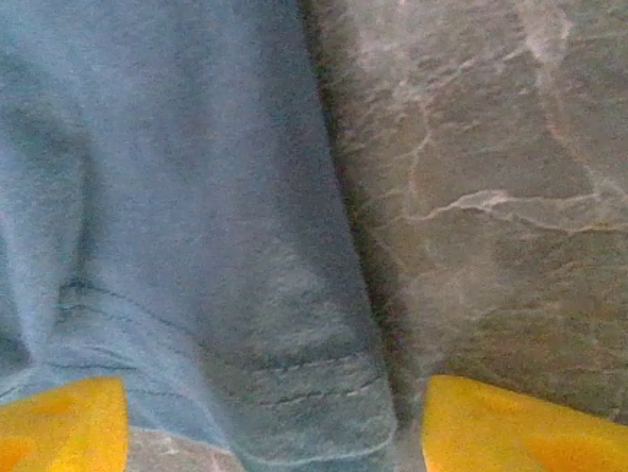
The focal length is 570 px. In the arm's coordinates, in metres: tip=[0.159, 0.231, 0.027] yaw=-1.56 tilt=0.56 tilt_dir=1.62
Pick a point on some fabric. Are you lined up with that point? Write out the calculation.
Fabric: at (68, 173)
Going straight down, the gripper lands at: (288, 385)
Offset right in the image ≈ -0.047 m
Offset up in the image ≈ 0.029 m
Image right, in the arm's axes = (cos(yaw), sin(yaw)) = (cos(-1.56), sin(-1.56)) = (0.011, -1.000)
Image up, in the arm's axes = (-sin(yaw), cos(yaw)) = (1.000, 0.011)
Move = offset right × image right + offset up × image up = -0.047 × (0.011, -1.000) + 0.029 × (1.000, 0.011) = (0.028, 0.047) m
Target = tip + move = (0.159, 0.231) + (0.028, 0.047) = (0.187, 0.278) m
Distance to move = √(0.028² + 0.047²) = 0.055 m
Lined up (within 0.02 m)? 0.055 ≥ 0.02, so no
